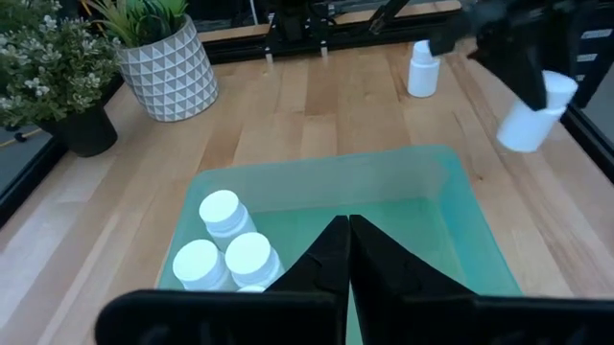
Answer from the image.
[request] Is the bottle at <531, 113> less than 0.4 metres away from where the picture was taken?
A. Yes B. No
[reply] A. Yes
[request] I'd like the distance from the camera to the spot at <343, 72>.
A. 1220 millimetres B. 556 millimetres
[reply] B. 556 millimetres
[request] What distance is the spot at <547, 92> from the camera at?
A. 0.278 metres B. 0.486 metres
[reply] A. 0.278 metres
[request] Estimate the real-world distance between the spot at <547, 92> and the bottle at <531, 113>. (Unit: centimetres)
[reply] 2.3 centimetres
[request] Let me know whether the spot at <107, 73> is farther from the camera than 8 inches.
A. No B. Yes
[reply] B. Yes
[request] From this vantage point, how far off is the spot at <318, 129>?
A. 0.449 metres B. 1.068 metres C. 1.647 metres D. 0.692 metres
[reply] A. 0.449 metres
